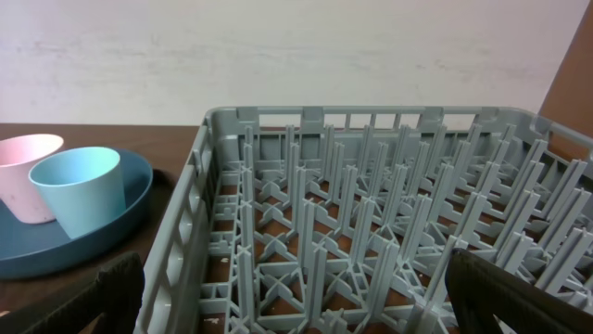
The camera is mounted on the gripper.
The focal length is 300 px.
The distance separating the rack @ [372, 213] from the fingertips is 0.196 m.
With respect to the fingers, the plate @ [110, 231] is located on the left.
The depth of the plate @ [110, 231] is 0.291 m.
